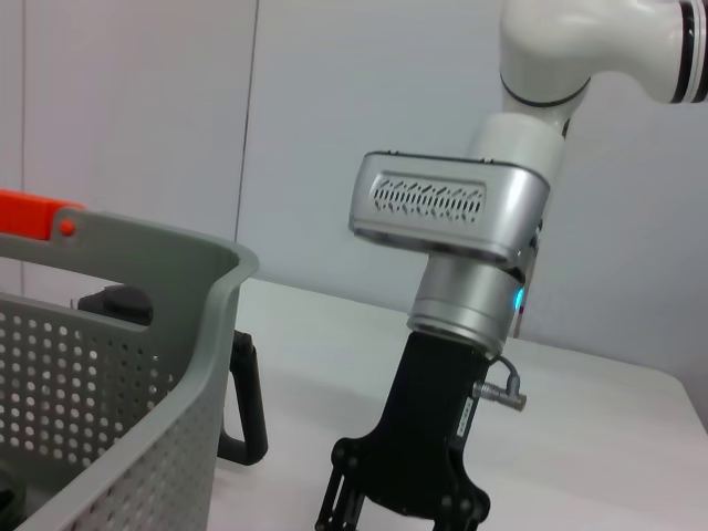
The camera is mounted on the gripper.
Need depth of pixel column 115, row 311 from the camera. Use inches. About 16.9 in.
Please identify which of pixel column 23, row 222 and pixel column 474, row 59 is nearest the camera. Pixel column 23, row 222.
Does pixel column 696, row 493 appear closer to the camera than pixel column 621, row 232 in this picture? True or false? True.
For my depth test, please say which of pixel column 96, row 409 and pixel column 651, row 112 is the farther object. Pixel column 651, row 112.
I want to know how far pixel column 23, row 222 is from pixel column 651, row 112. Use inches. About 25.0 in.
